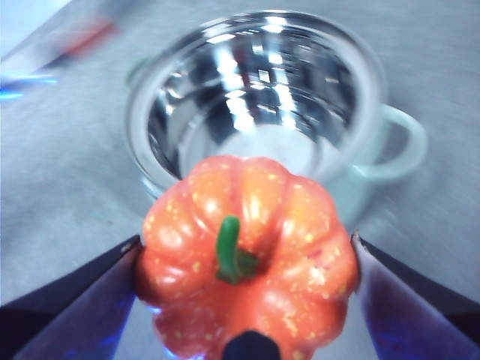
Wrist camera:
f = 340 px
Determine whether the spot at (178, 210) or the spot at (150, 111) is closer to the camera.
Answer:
The spot at (178, 210), I think.
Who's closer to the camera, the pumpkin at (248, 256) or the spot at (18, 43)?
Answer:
The pumpkin at (248, 256) is the nearer one.
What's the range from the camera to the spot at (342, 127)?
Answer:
It's about 0.378 m away.
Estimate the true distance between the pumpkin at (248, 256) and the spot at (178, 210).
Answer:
Just about 0.025 m.
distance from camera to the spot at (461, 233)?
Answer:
Around 0.345 m.
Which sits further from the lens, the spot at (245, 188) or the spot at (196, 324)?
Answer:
The spot at (245, 188) is further.
